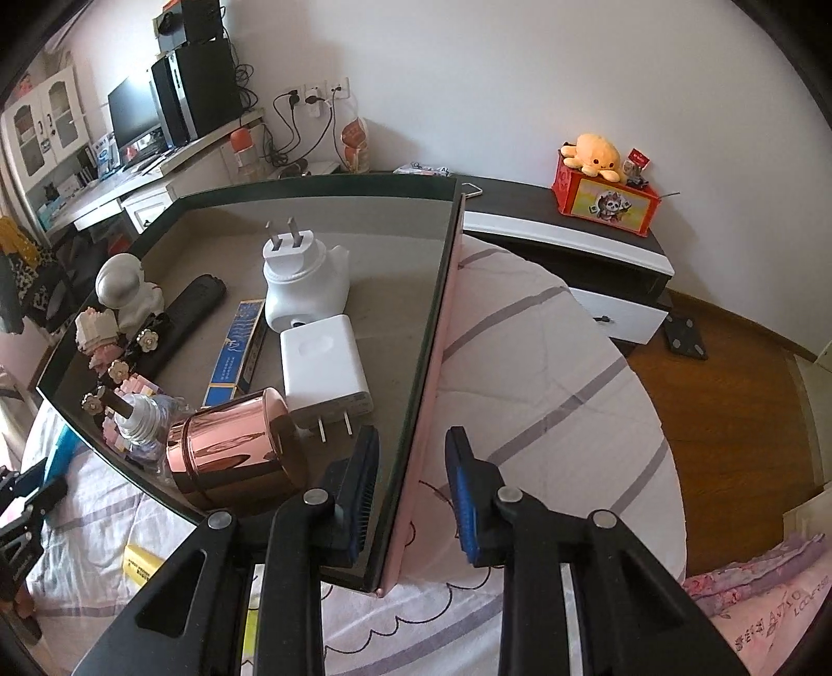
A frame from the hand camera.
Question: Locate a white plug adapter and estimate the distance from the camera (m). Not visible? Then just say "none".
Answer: [304, 286], 0.162 m

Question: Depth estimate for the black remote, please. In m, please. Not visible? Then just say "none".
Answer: 0.194 m

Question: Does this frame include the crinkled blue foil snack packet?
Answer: No

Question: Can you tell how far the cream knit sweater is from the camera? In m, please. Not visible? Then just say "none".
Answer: none

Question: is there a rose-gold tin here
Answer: Yes

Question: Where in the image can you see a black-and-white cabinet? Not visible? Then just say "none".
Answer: [598, 234]

